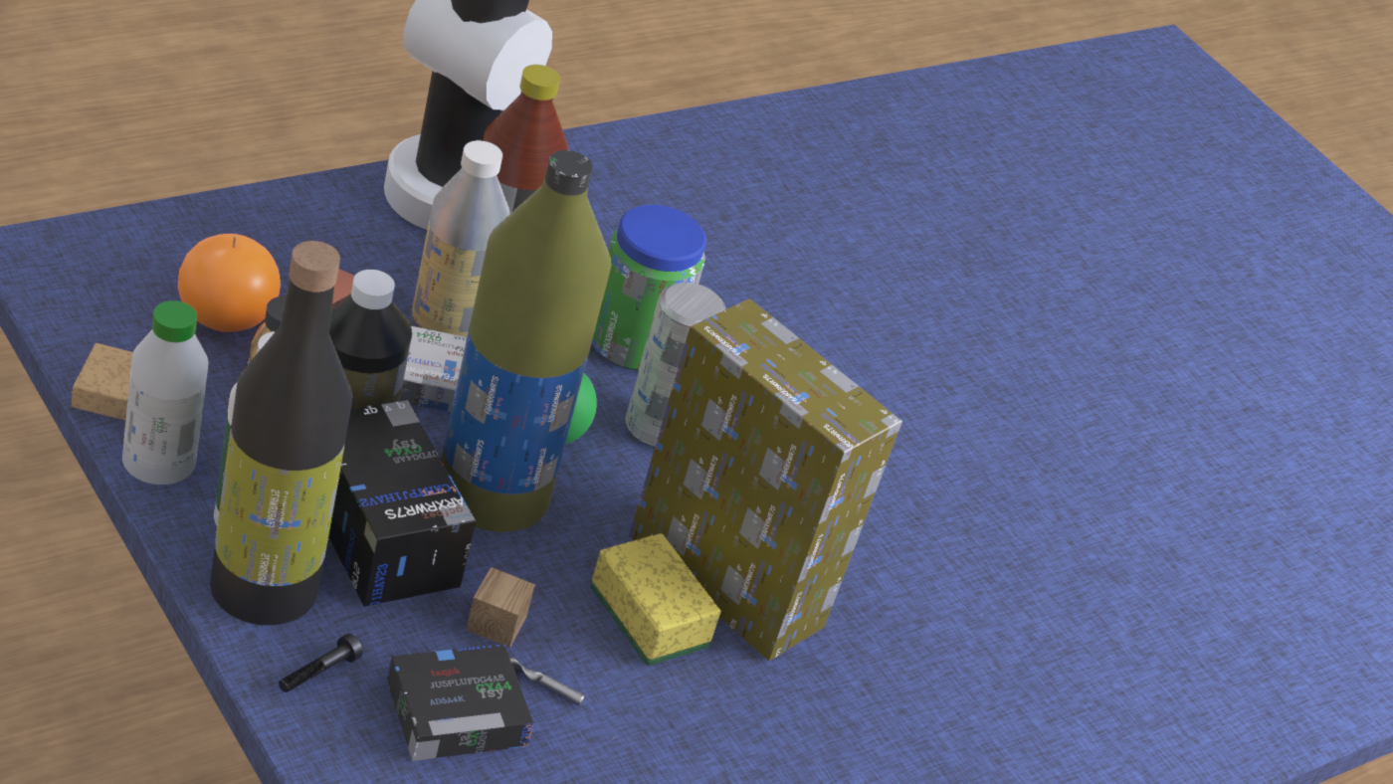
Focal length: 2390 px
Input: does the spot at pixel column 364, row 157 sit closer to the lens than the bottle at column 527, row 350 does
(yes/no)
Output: no
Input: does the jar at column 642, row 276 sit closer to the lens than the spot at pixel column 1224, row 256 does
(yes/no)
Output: yes
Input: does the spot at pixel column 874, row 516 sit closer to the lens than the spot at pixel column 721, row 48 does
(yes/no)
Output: yes
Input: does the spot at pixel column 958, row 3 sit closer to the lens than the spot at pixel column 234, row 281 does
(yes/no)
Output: no
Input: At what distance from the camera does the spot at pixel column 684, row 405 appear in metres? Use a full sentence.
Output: The spot at pixel column 684, row 405 sits 1.7 m from the camera.
